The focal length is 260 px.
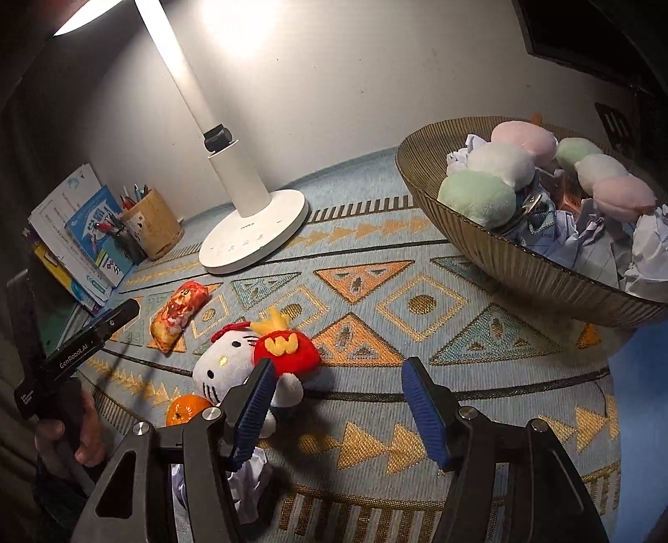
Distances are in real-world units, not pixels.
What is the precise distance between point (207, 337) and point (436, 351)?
0.195 metres

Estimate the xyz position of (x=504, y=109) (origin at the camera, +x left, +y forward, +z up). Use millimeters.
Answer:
(-210, 206, 235)

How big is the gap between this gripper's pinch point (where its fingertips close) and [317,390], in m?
0.034

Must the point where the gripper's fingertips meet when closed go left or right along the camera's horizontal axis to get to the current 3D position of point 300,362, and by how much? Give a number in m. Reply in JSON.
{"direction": "left", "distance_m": 0.021}

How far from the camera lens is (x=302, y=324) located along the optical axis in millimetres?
191

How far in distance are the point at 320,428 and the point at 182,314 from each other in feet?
0.621

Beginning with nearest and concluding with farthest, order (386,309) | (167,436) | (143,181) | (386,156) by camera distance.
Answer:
1. (167,436)
2. (386,309)
3. (386,156)
4. (143,181)

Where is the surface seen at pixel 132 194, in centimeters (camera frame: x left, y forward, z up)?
(46.1, 40.9, 22.8)

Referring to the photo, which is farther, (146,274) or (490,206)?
(146,274)

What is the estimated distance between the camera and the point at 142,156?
1.112 ft

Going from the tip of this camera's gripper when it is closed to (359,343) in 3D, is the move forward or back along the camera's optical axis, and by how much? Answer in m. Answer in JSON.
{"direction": "forward", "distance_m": 0.036}

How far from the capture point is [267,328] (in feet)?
0.529

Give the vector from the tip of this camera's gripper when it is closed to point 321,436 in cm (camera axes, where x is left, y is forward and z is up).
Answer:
(1.0, 0.2, -4.3)

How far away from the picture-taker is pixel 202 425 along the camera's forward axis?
0.217 ft

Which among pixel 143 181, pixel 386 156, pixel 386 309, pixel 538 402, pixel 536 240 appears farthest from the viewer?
pixel 143 181

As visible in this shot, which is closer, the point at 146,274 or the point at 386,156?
the point at 386,156

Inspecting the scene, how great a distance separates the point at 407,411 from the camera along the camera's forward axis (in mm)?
126

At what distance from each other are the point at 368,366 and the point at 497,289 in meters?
0.103

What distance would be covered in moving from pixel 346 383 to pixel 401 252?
0.118 m

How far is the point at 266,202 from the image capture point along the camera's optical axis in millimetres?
322

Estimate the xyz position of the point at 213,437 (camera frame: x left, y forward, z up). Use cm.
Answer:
(3.8, 6.4, -4.3)

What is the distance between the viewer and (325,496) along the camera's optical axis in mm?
106

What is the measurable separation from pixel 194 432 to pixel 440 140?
277 millimetres

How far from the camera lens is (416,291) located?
0.177 meters

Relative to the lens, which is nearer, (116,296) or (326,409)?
(326,409)

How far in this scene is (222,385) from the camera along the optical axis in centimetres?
13.4

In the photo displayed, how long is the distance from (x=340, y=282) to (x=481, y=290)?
10.8 centimetres
